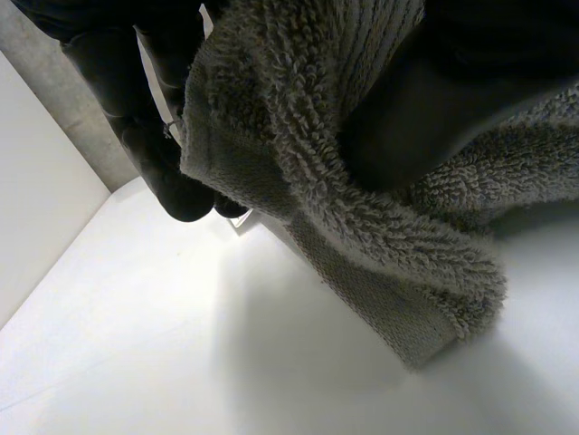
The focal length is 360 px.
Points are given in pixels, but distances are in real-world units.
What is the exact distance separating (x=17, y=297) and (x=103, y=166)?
0.342 m

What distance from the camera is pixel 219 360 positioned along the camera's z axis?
0.167 metres

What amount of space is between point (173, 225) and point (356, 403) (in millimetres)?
282

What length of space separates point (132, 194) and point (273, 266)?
17.93 inches

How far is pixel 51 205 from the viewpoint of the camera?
51.6 centimetres

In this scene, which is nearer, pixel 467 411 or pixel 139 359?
pixel 467 411

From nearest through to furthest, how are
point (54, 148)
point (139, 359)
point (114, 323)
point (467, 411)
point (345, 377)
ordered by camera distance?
point (467, 411) → point (345, 377) → point (139, 359) → point (114, 323) → point (54, 148)

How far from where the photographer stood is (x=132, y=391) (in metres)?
0.179

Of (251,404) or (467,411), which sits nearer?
(467,411)

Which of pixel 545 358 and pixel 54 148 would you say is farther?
pixel 54 148

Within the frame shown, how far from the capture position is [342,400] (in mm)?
124

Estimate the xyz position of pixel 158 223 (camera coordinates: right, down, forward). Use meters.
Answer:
(-0.143, 0.003, 0.386)

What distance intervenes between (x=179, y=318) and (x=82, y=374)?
0.070 m

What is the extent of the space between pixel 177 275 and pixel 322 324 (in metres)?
0.143

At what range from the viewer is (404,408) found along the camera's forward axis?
11.2cm

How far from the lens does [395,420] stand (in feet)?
0.362

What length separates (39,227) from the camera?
0.476 metres

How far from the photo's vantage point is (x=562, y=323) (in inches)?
4.33

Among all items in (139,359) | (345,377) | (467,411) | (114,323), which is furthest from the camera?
(114,323)

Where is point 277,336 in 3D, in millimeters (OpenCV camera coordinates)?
(-6, 53, 162)

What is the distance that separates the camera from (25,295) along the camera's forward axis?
1.334 ft

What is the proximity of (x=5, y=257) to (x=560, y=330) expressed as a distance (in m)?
0.513

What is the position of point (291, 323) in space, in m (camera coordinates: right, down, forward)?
(0.001, 0.048, 0.165)
